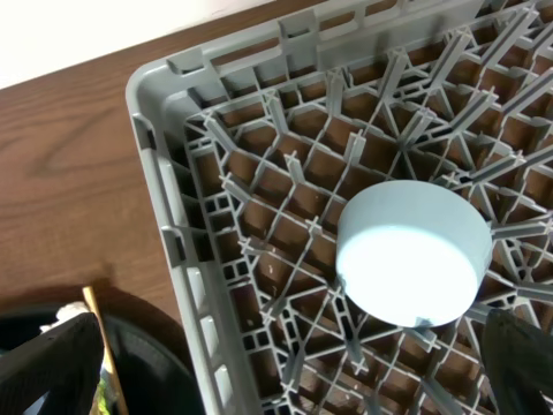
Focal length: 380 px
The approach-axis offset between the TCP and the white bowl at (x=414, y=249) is 14.2 centimetres.
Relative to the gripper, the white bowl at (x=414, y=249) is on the right.
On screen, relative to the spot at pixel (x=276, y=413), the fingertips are higher.
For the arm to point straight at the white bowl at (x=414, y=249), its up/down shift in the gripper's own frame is 5.8 centimetres down.
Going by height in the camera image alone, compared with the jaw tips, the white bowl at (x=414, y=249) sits higher.
